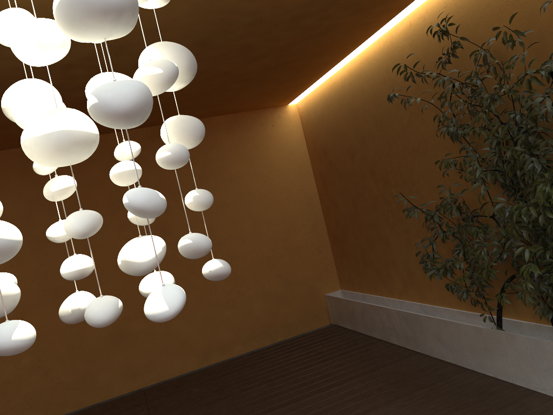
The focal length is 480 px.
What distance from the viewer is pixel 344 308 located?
19.5ft

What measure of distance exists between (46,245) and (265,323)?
2.77 metres

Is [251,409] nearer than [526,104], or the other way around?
[526,104]

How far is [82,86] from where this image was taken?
3.92m

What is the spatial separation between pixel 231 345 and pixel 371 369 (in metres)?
2.11

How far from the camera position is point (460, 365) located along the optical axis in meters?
4.04

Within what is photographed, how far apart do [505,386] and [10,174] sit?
5.24m

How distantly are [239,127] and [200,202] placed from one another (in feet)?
16.7

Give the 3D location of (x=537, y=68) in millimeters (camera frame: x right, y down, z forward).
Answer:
(1663, -886, 3051)

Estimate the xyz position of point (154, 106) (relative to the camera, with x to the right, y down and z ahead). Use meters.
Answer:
(-1.27, -1.06, 5.00)

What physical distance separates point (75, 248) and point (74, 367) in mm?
1332

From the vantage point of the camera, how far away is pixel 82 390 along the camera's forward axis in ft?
17.6

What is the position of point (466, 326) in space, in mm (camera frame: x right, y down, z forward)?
(1533, 954, 3856)

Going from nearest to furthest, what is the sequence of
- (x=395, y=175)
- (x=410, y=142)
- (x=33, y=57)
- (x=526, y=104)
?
1. (x=33, y=57)
2. (x=526, y=104)
3. (x=410, y=142)
4. (x=395, y=175)

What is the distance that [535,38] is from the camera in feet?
9.91

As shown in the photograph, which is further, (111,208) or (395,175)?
(111,208)

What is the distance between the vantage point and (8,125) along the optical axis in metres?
4.48

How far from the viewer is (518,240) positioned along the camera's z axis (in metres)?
2.95

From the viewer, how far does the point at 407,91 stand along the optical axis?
4.28 meters

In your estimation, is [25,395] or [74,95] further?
[25,395]

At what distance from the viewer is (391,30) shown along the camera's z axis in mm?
4311

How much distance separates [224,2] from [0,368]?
452 cm

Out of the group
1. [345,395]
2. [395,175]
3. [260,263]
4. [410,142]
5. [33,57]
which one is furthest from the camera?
[260,263]
